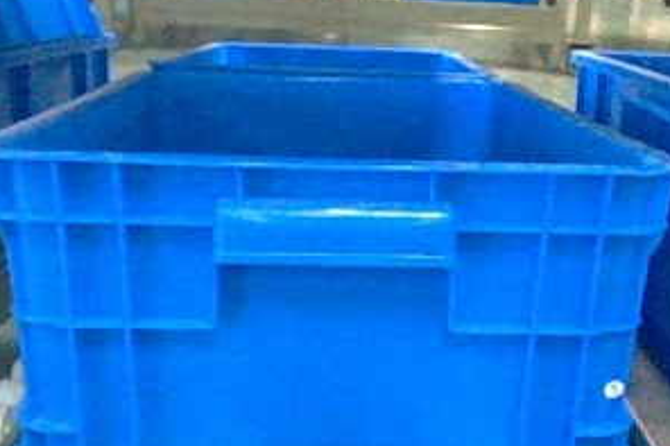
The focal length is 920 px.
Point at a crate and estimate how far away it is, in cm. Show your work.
Position in the image: (324, 270)
Opposite edges: (7, 263), (648, 263)
Span in the image = 648 - 7 = 641 px
Actual span ≈ 29.2 cm
Distance from the camera = focal length * actual span / span in the image = 920 * 29.2 / 641 = 41.9 cm
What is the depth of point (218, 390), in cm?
43.7
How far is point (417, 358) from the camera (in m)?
0.434
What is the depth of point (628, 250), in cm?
41.9
